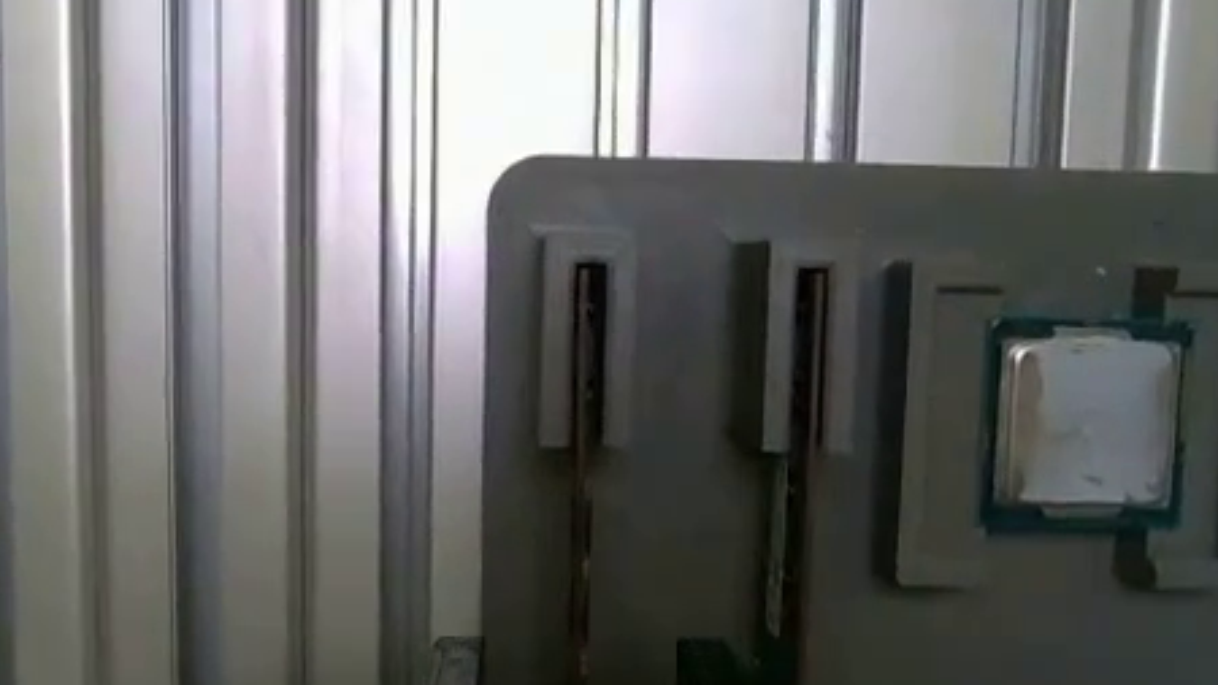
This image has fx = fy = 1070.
### How wide do my fingers need to spread to hold the square silver CPU chip in cm? Round it.
I'd put it at 3 cm.

### From the camera, how far is the square silver CPU chip in cm? Round it.
I'd say 18 cm.

